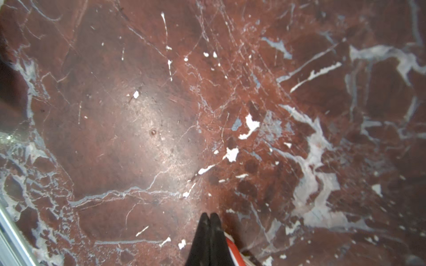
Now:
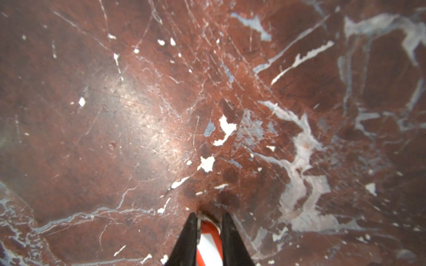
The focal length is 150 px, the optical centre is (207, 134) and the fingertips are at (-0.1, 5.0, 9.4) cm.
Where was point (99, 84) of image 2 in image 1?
[152, 82]
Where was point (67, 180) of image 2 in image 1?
[109, 159]
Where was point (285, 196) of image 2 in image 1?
[299, 189]
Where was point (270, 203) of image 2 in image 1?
[284, 195]
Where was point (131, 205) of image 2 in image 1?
[160, 186]
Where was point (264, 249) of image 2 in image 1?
[277, 242]
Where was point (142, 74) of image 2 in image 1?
[188, 76]
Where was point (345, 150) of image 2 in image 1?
[352, 151]
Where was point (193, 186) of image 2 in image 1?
[217, 173]
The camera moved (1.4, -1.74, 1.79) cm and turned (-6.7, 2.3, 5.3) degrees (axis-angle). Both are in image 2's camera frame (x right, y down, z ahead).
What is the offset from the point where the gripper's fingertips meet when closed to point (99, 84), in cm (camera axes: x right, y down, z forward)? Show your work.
In image 1: (152, 82)
Lens distortion: small
Without the rotation = (152, 82) rotated by (6.7, -2.3, -5.3) degrees = (136, 66)
Shift in x = 136 - 99 = 37 px
Pixels from centre = 136 - 207 = -71 px
Depth = (focal length · move right - pixels from centre · move ahead) / shift = (150 · 1.4 - (-71) · 1.79) / 37 = (210 - (-127.09)) / 37 = 337.09 / 37 = 9.1 cm
Right of the camera ≈ -6.6 cm
Down from the camera ≈ -2.8 cm
From the fingertips = (right, down, depth) - fingertips = (-6.6, -2.8, 9.1) - (-0.1, 5.0, 9.4) = (-6.5, -7.8, -0.3) cm
Is that point where the fingertips would close? no
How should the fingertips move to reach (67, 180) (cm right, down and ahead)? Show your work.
In image 1: (109, 159)
Lens distortion: small
Without the rotation = (109, 159) rotated by (6.7, -2.3, -5.3) degrees = (104, 151)
Shift in x = 104 - 67 = 37 px
Pixels from centre = 104 - 207 = -103 px
Depth = (focal length · move right - pixels from centre · move ahead) / shift = (150 · 1.4 - (-103) · 1.79) / 37 = (210 - (-184.37)) / 37 = 394.37 / 37 = 10.7 cm
Right of the camera ≈ -10.0 cm
Down from the camera ≈ 3.0 cm
From the fingertips = (right, down, depth) - fingertips = (-10.0, 3.0, 10.7) - (-0.1, 5.0, 9.4) = (-9.9, -2.0, 1.3) cm
Is that point where the fingertips would close? no
